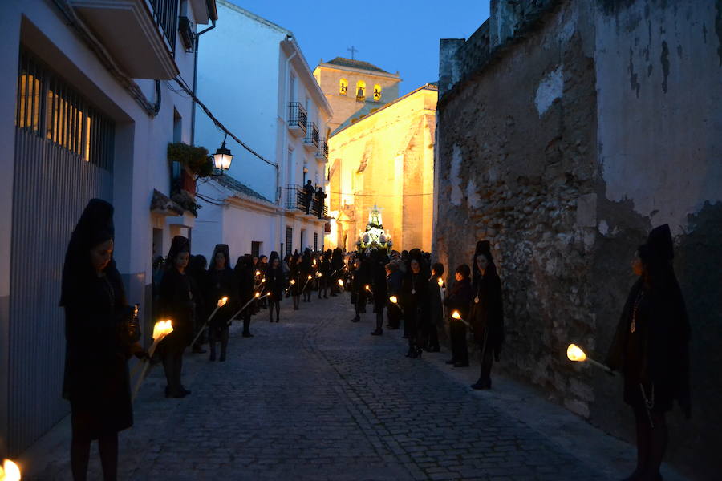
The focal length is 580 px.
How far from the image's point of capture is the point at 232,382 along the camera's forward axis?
299 inches

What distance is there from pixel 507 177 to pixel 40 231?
5.80 meters

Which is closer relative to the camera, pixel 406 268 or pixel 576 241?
pixel 576 241

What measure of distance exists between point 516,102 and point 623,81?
2557 mm

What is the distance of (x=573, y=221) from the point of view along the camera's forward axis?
630cm

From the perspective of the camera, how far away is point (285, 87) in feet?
79.8

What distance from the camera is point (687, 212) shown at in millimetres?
4559

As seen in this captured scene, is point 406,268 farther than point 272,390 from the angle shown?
Yes

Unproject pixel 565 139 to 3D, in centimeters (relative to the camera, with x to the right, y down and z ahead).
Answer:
(227, -113, 644)

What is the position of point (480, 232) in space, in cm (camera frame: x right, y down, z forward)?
(190, -13, 919)

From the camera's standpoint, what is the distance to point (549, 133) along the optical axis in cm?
680

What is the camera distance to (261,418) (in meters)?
5.94

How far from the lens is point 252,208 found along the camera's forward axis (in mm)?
20828

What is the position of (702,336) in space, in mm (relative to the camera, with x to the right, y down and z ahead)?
(2589, 727, 4391)

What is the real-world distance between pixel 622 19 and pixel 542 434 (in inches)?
156

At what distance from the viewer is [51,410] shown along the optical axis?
547 cm

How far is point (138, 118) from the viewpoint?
26.4 ft

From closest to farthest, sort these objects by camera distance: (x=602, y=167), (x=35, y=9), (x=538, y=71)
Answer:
(x=35, y=9) → (x=602, y=167) → (x=538, y=71)

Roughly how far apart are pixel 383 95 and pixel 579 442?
194 feet

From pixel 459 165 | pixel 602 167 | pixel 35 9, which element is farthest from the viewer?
pixel 459 165

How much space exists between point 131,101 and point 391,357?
5623mm

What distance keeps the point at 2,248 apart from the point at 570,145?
17.8 feet
